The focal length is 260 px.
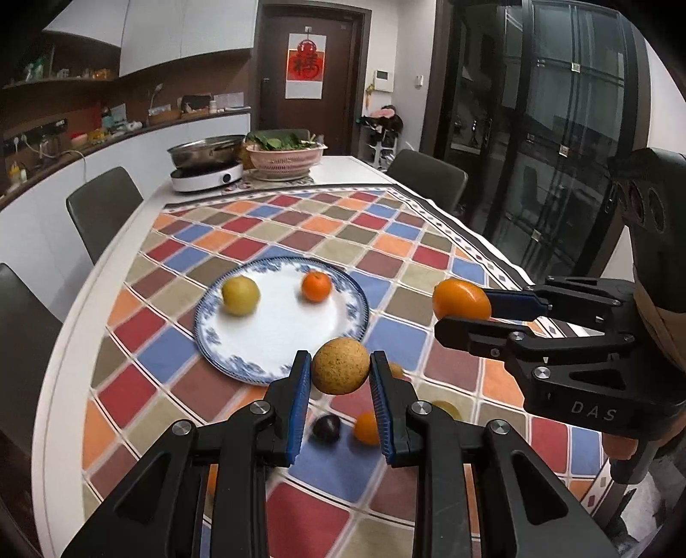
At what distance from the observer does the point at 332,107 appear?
199.7cm

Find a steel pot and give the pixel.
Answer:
(206, 165)

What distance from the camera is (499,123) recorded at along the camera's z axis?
113.5cm

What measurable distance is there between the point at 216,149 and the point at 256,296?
55.9cm

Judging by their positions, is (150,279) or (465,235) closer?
(150,279)

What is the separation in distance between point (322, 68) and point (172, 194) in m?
1.993

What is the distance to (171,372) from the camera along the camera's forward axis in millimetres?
239

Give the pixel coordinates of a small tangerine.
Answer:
[316,286]

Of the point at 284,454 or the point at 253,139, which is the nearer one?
the point at 284,454

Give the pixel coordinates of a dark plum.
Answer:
[325,428]

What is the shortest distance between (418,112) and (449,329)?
2.133m

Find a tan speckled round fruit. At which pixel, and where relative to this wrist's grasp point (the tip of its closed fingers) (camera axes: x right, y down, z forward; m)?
(340, 365), offset (0.000, -0.005, -0.027)

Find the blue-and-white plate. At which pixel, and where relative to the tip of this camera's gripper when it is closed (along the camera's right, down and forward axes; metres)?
[274, 348], offset (-0.072, 0.027, 0.149)

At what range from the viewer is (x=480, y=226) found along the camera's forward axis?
1533 mm

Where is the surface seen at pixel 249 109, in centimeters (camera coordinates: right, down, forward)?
(-68.9, -138.1, 156.1)

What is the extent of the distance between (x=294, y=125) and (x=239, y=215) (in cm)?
197.5

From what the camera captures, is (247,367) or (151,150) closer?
(247,367)

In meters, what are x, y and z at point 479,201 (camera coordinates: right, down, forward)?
(0.925, -0.600, 1.505)

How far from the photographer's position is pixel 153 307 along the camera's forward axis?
12.26 inches

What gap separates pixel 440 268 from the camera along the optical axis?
1.434 ft

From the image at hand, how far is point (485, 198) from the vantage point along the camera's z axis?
143.9cm

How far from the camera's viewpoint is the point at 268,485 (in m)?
0.169

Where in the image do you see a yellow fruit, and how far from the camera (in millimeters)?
[240,295], 291 millimeters
